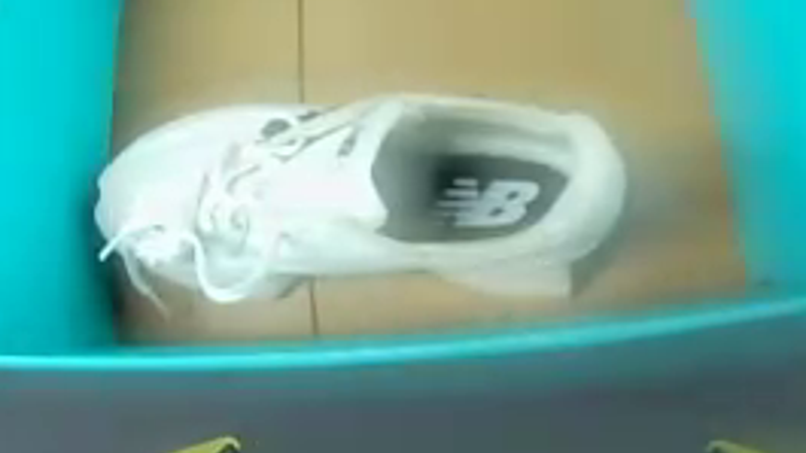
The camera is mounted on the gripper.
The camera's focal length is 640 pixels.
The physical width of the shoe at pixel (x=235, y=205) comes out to 7.1cm.
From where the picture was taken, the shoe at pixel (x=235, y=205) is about 27.9cm away.
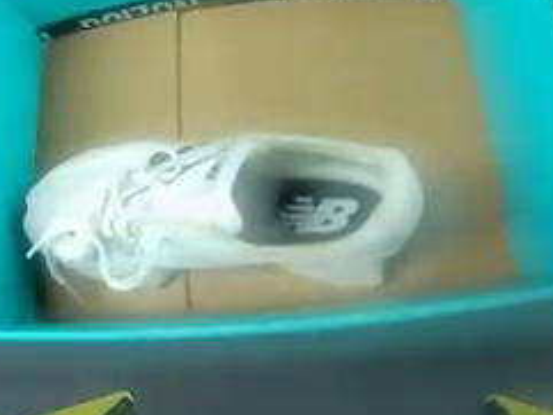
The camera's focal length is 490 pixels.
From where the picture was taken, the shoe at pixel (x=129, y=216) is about 27.9cm away.
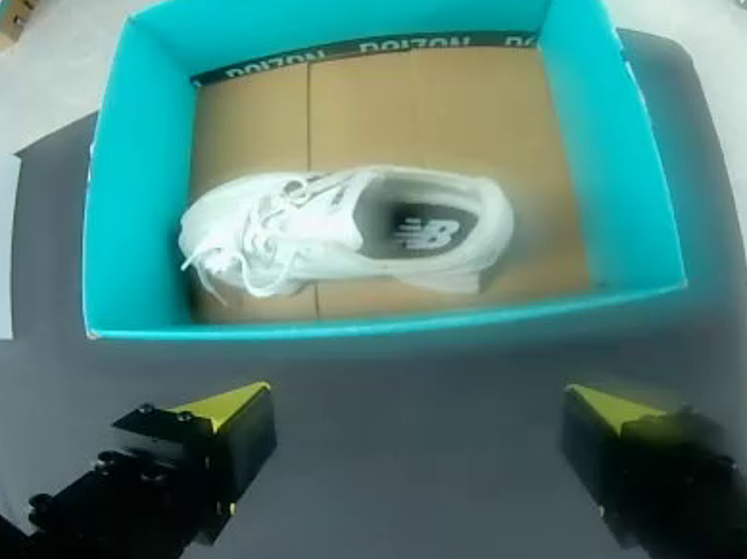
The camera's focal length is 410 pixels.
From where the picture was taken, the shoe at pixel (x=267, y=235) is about 27.8cm away.
